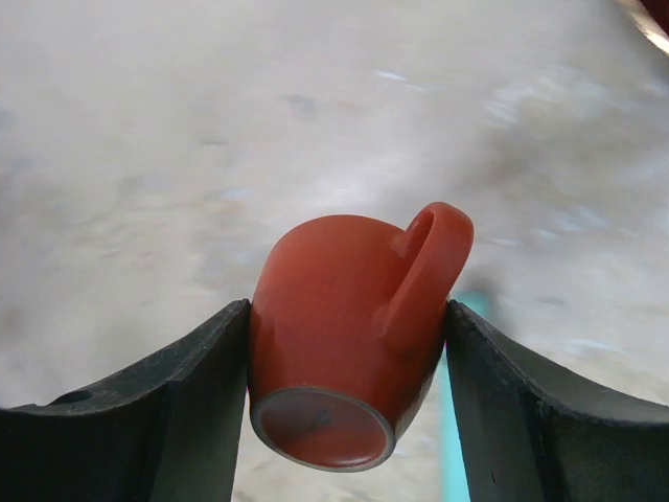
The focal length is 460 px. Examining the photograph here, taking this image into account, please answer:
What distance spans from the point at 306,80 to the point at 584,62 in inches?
5.30

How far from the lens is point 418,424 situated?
28.5 centimetres

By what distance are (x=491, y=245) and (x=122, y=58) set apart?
0.263 meters

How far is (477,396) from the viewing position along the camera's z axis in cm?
10.7

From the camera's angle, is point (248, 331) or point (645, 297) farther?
point (645, 297)

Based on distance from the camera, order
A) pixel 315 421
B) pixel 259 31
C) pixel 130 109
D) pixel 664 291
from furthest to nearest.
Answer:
pixel 130 109 → pixel 259 31 → pixel 664 291 → pixel 315 421

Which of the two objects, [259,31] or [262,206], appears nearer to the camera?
[259,31]

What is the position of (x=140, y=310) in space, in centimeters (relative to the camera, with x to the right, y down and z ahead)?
(-16.3, 5.0, 38.8)

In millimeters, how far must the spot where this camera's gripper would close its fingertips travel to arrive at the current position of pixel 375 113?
131

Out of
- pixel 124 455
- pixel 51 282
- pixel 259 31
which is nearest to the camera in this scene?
pixel 124 455

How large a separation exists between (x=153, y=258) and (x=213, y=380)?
281mm

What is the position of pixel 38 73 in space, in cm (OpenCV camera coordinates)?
(-22.4, -13.4, 35.1)

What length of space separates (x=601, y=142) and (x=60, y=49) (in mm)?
354

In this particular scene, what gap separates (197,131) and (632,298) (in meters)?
0.262

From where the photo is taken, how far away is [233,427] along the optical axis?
0.117 m

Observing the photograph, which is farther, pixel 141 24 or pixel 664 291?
pixel 141 24

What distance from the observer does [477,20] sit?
0.197 m

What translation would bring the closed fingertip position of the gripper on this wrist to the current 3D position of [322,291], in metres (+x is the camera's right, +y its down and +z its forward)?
(-0.008, -0.018, -0.028)

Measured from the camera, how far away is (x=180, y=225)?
0.330 metres

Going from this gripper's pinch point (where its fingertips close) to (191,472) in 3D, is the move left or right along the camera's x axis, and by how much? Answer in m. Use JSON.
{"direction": "left", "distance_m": 0.032}

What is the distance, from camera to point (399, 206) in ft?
0.798

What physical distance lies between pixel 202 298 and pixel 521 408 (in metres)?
0.298

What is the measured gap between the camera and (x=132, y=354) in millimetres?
417

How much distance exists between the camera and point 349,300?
0.382 ft

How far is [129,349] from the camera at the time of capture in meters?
0.417

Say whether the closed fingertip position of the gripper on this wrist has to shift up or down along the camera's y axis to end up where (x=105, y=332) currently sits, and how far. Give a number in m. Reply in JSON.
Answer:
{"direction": "down", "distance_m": 0.047}

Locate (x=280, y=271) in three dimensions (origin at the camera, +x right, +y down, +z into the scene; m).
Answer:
(-0.015, 0.006, 0.132)
